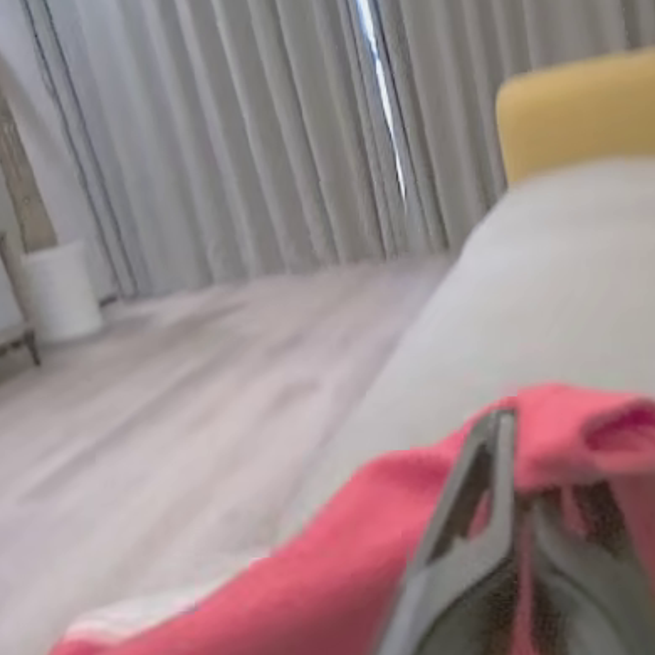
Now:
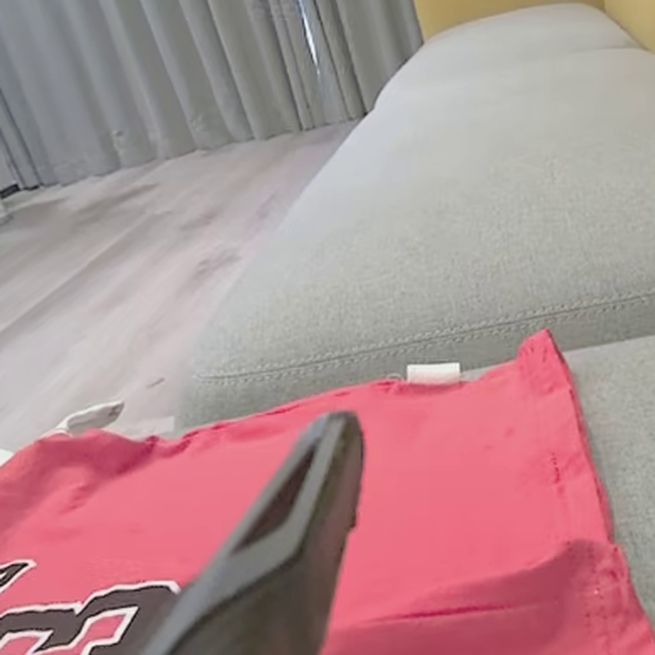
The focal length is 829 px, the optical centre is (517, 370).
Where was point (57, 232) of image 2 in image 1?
[150, 346]
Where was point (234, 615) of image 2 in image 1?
on the gripper
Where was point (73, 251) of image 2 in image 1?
[162, 366]
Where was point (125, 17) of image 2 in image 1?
[231, 148]
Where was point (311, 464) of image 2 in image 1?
on the gripper
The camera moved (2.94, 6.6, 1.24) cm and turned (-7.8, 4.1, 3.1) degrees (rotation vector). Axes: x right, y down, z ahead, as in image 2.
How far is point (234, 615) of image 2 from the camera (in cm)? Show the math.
In image 1: it moves with the camera, so can't triangulate
Depth ≈ 7.6 cm
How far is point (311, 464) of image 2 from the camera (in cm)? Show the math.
In image 1: it moves with the camera, so can't triangulate
Depth ≈ 9.7 cm
